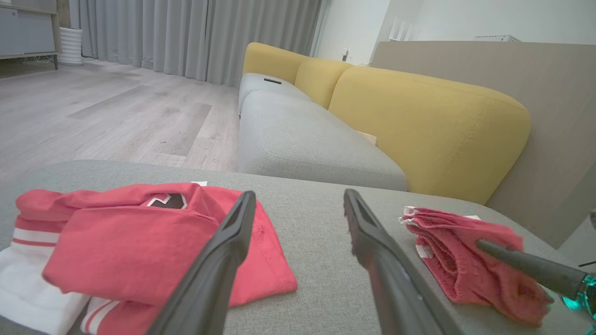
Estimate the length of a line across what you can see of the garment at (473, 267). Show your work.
Actual size: about 10.0 cm
Opposite edges: (463, 302), (488, 222)
Apparent size = sqrt((488 - 463)^2 + (302 - 222)^2) = 84 px
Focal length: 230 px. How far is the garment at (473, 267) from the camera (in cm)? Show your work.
Depth = focal length * actual size / apparent size = 230 * 10.0 / 84 = 27.4 cm
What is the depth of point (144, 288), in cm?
15.5
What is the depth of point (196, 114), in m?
1.869
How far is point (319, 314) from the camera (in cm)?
21.5
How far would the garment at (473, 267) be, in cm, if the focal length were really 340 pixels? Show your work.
Depth = focal length * actual size / apparent size = 340 * 10.0 / 84 = 40.5 cm
